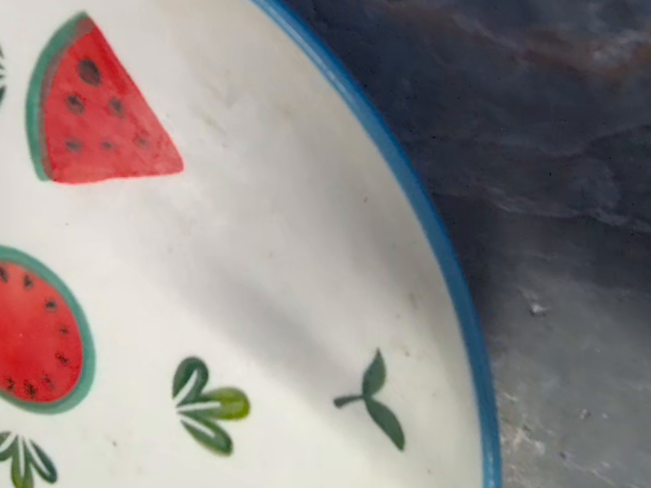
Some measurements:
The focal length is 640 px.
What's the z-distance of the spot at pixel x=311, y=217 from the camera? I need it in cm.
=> Approx. 11.4 cm.
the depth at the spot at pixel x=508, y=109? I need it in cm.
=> Approx. 12.6 cm.
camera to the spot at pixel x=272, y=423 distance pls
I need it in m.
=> Approx. 0.134 m.
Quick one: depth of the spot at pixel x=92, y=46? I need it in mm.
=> Approx. 115 mm.
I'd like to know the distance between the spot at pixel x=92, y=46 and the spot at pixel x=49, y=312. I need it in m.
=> Approx. 0.059 m.
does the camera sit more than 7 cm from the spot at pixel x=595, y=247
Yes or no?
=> Yes.
